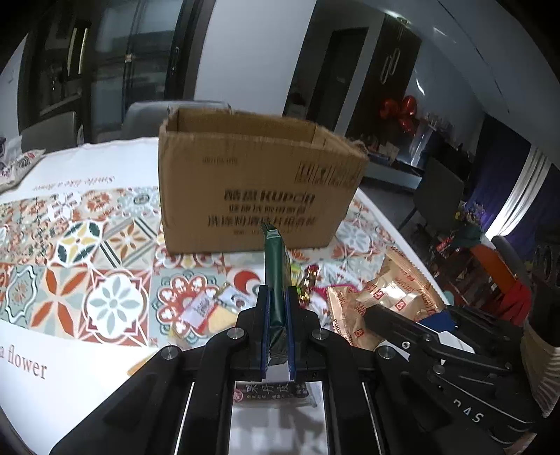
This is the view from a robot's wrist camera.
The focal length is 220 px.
Question: Please verify whether the lens is less than 40 cm from pixel (128,140). Yes or no?
Answer: no

Question: what depth is pixel (175,222) at
Tell me briefly.
Answer: 21.3 cm from the camera.

Question: Depth-wise, which is further back, pixel (318,383) or pixel (393,140)? Answer in a sentence.
Answer: It would be pixel (393,140).

Question: Need to know the nearer one: pixel (303,189) or pixel (369,78). Answer in a sentence.
Answer: That would be pixel (303,189).

Question: What's the distance from my viewpoint to pixel (423,283)? Answer in a sentence.
Answer: It's 12.9 cm away.

Question: distance between pixel (303,189) and pixel (318,383)? Tell me briefly.
Answer: Somewhere around 20.7 cm.

